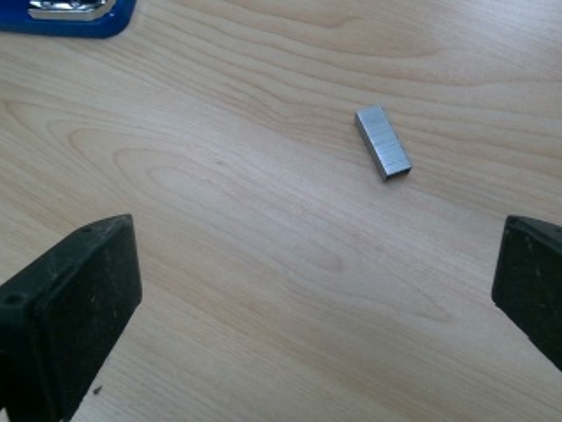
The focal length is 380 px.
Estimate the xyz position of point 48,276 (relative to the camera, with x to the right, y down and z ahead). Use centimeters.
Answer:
(-3.8, 1.1, 6.3)

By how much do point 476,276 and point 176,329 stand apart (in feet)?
0.425

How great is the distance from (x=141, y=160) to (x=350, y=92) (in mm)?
111

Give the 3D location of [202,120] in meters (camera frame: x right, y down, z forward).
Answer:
(-0.040, -0.047, 0.197)

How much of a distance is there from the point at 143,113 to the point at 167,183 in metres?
0.044

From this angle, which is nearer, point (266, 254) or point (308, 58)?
point (266, 254)

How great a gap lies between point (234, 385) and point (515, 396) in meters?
0.109

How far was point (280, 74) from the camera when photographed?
0.203 metres

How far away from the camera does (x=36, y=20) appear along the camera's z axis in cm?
21.9

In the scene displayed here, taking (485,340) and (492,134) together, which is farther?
(492,134)

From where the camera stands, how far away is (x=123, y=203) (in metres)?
0.185

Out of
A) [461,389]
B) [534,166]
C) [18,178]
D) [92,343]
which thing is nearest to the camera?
[92,343]

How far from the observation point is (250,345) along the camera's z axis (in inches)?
6.25

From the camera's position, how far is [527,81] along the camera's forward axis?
0.621ft

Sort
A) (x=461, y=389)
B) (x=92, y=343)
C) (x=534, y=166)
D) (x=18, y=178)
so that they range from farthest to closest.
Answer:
(x=18, y=178), (x=534, y=166), (x=461, y=389), (x=92, y=343)

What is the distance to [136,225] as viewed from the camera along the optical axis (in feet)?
0.592

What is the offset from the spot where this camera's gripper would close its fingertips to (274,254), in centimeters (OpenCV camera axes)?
(-1.3, 1.3, 5.8)

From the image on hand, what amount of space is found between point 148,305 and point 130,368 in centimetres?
2.6

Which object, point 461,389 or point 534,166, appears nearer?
point 461,389

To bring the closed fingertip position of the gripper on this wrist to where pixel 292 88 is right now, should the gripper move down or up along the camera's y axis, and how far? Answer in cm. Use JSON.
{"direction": "up", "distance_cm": 7.0}

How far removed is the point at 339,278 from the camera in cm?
16.5

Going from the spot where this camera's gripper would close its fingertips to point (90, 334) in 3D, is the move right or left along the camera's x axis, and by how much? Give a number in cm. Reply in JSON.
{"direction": "left", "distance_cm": 4.6}

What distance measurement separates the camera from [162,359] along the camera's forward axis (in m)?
0.160

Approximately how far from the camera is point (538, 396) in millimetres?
143

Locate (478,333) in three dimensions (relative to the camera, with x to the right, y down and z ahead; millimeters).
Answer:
(80, 49, 153)

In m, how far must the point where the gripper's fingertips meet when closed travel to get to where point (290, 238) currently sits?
0.061

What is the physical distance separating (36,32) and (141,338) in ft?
0.626
